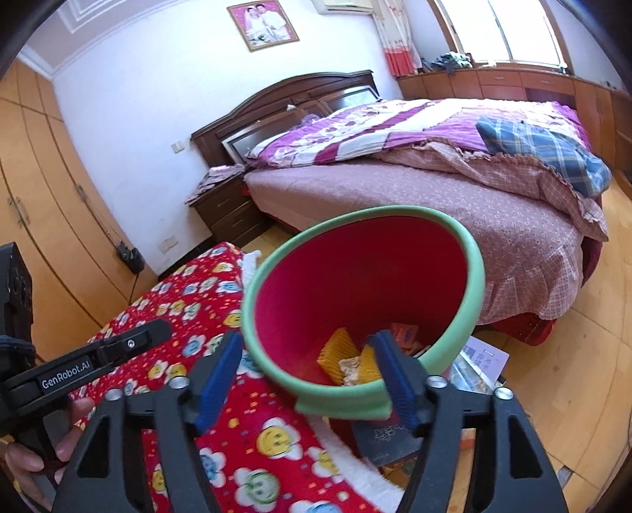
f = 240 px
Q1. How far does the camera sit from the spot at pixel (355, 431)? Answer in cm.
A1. about 32.6cm

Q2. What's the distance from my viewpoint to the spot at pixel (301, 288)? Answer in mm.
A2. about 337mm

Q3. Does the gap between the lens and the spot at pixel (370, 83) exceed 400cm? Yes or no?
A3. no

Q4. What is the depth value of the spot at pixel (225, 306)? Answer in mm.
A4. about 304mm

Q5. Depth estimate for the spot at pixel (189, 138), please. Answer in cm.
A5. about 160.3cm

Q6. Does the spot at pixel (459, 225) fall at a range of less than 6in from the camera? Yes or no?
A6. no

